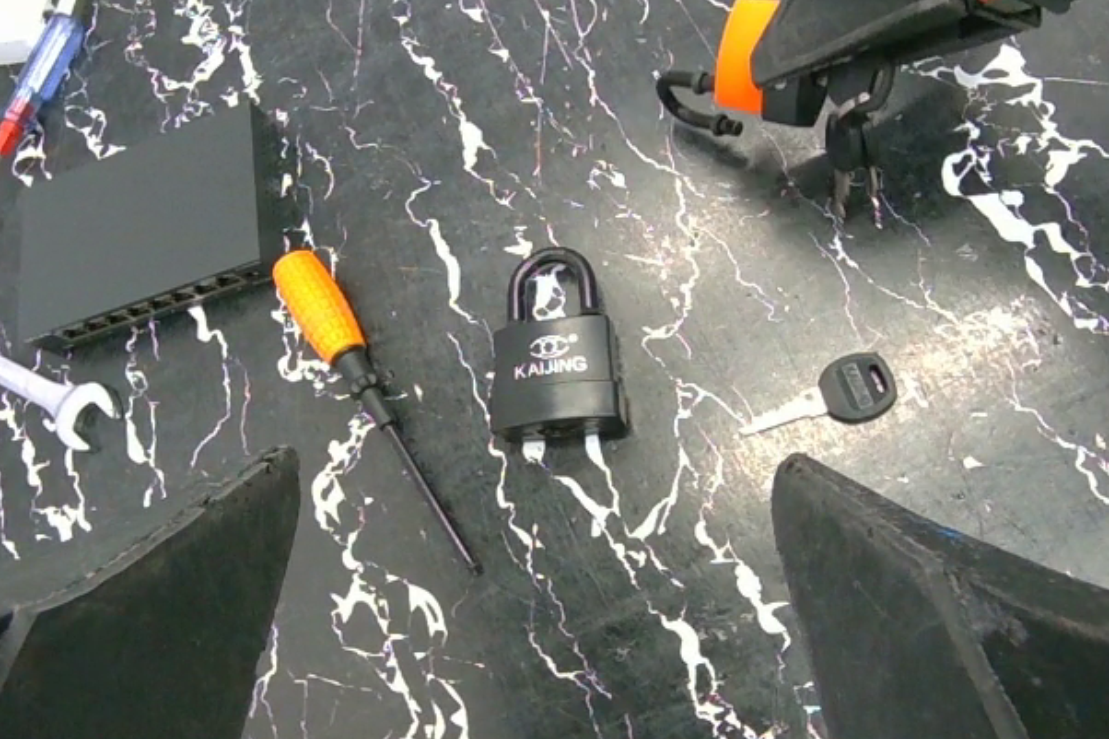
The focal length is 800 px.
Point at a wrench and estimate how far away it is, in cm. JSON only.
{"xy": [63, 400], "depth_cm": 44.0}
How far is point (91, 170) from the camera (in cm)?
45.5
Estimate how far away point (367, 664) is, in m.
0.354
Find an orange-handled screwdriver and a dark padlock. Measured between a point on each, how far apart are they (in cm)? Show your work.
Orange-handled screwdriver: pixel (308, 290), depth ≈ 38.6 cm
Dark padlock: pixel (557, 393), depth ≈ 33.2 cm
Difference across the image ≈ 12.9 cm
Depth difference = 38.6 − 33.2 = 5.4 cm
Straight-line distance = √(difference across the image² + depth difference²) = √(12.9² + 5.4²) = 14.0 cm
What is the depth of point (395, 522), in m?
0.368
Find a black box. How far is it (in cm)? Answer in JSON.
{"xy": [155, 225], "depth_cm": 42.8}
